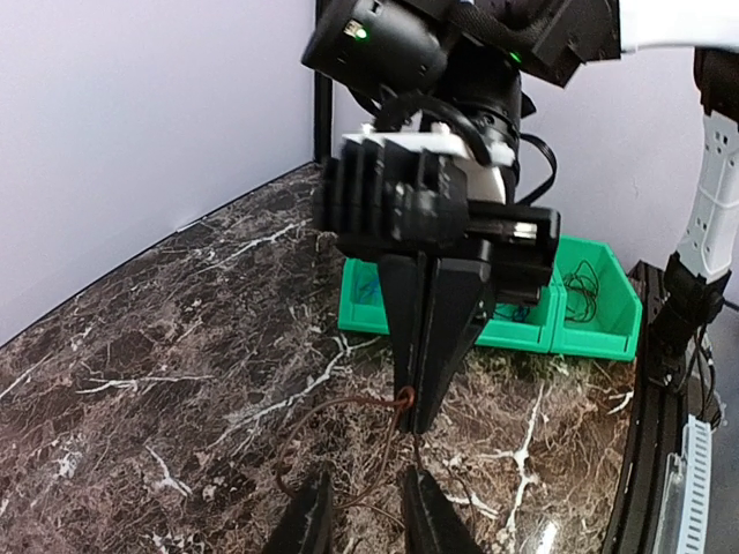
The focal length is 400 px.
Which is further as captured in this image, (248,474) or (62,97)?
(62,97)

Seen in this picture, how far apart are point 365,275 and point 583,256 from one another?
0.314 meters

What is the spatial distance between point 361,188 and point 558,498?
357 millimetres

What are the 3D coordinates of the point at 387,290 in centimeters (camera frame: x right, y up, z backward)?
(1.2, -0.5, -16.8)

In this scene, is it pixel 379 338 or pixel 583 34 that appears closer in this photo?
pixel 583 34

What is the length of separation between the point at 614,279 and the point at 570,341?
0.136 metres

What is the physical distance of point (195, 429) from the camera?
34.5cm

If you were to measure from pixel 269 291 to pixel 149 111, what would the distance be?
1.126 ft

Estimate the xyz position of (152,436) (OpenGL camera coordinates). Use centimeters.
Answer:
(-20.4, -15.6, -33.3)

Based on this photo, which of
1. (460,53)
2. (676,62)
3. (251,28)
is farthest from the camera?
(251,28)

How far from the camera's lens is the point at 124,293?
489 millimetres

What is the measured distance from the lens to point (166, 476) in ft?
0.995

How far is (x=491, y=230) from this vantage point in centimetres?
15.7

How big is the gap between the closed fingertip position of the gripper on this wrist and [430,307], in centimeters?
8.4

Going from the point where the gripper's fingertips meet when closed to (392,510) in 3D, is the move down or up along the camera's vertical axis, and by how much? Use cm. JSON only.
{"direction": "down", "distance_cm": 14.3}

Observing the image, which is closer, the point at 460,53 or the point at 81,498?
the point at 460,53

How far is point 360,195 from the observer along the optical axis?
9.1 centimetres

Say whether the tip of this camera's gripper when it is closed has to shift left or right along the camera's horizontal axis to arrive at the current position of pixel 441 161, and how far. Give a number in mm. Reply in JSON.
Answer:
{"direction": "right", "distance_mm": 19}

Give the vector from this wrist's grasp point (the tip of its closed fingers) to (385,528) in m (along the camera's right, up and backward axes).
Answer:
(0.018, -0.153, -0.192)

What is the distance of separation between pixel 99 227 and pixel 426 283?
55.9cm

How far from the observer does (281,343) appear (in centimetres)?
44.1

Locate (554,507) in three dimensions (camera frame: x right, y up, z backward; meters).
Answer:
(0.178, -0.209, -0.291)

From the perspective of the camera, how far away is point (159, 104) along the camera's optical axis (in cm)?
52.4

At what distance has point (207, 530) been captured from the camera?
27.0 centimetres

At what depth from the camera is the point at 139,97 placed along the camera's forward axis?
19.26 inches

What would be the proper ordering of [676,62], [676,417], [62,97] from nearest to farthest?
[676,417]
[62,97]
[676,62]

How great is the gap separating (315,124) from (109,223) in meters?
0.511
